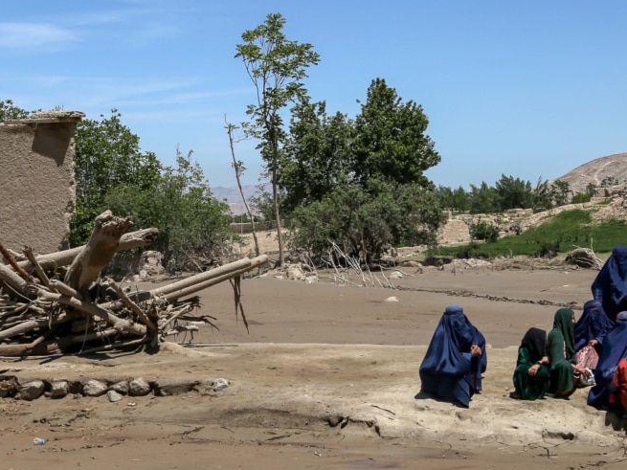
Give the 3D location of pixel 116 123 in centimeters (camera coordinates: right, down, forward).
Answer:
(-613, -349, 2999)

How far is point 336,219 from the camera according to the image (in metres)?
30.3

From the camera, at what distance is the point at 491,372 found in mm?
9314

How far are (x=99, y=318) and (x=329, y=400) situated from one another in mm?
3435

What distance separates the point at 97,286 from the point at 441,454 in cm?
514

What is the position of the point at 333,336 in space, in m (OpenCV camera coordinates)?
(0.30, 1.52, 14.38)

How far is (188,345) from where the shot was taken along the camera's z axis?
470 inches

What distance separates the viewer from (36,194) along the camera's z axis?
12.3 metres

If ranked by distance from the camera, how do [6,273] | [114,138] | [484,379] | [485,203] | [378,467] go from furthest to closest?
[485,203] > [114,138] > [6,273] > [484,379] > [378,467]

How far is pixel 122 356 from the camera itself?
1090cm

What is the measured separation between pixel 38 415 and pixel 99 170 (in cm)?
2084

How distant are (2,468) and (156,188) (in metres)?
22.7

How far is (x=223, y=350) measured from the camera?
11.4 metres

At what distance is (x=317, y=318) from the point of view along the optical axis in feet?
55.2

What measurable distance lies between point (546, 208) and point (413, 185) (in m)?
26.8

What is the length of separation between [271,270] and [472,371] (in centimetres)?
2071

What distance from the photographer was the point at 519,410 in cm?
810

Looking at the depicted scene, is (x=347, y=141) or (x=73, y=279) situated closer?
(x=73, y=279)

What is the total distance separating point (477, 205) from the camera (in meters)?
60.8

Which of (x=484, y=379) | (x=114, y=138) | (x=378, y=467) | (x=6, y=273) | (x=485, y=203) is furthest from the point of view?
(x=485, y=203)

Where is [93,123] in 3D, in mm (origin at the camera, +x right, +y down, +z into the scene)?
(-6747, -3436, 29576)

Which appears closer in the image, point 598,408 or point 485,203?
point 598,408
